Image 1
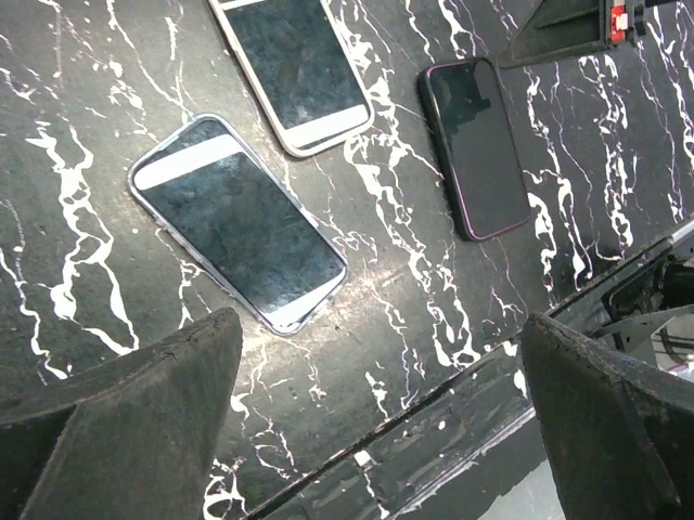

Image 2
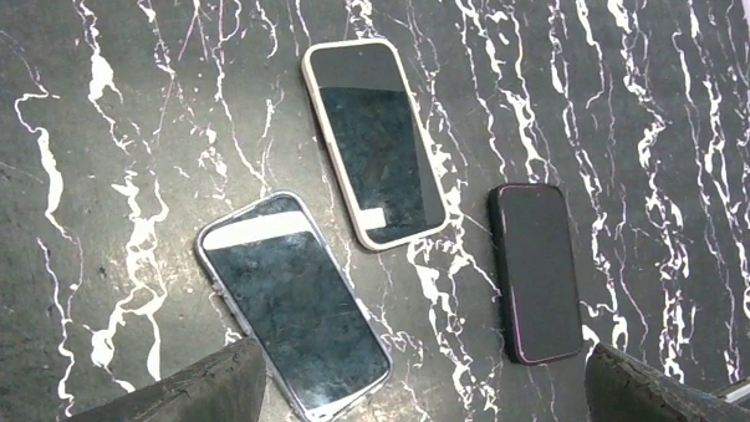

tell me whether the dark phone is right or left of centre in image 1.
Right
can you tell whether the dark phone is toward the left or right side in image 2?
Right
